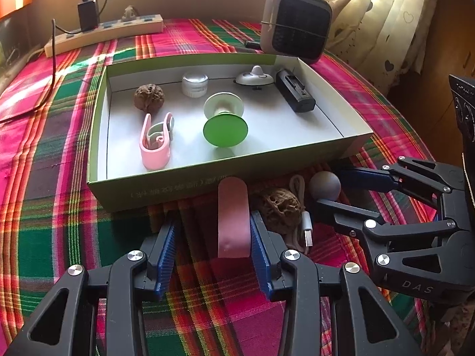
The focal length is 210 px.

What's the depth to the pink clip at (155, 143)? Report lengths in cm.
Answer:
14.5 cm
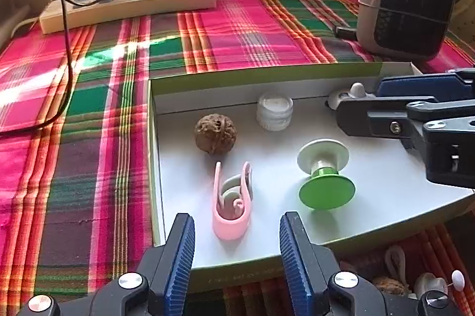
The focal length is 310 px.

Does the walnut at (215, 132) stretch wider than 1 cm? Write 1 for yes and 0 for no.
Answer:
1
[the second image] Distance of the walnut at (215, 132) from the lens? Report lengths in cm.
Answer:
19.6 cm
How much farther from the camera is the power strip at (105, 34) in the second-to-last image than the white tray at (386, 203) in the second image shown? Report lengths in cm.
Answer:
11.1 cm
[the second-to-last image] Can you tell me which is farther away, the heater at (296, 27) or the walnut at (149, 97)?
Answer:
the heater
